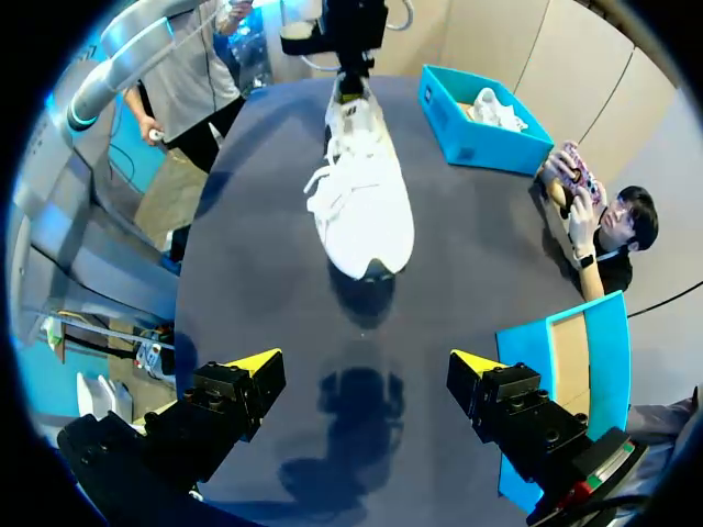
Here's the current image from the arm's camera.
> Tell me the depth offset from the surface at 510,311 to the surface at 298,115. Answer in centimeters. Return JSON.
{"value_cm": 19.4}
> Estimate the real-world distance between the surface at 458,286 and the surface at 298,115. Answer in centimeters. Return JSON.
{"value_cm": 66.2}
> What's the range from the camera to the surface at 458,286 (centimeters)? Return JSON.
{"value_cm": 40.3}
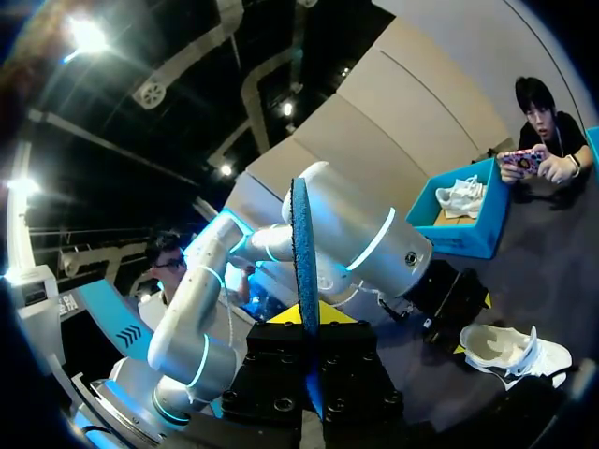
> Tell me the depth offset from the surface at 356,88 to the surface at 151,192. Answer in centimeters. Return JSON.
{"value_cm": 172.7}
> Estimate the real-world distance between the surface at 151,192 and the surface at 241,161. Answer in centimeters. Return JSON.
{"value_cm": 281.5}
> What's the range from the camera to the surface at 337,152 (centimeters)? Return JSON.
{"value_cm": 210.7}
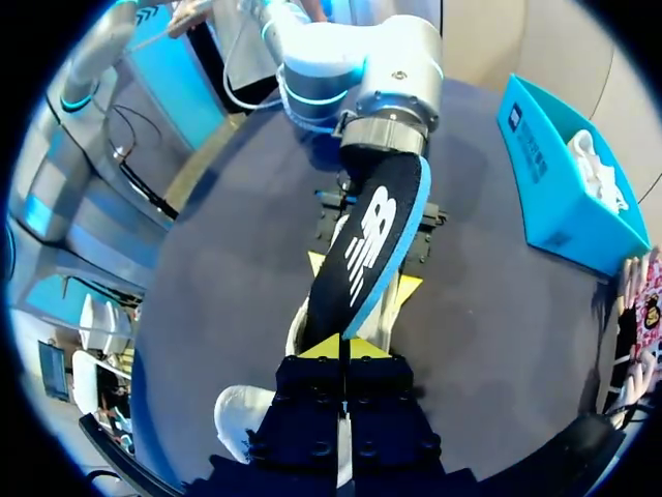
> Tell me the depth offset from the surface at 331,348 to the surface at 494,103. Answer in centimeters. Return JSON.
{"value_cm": 30.6}
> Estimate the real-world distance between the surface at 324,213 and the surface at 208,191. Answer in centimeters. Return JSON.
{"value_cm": 31.1}
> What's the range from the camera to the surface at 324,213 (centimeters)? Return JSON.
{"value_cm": 21.9}
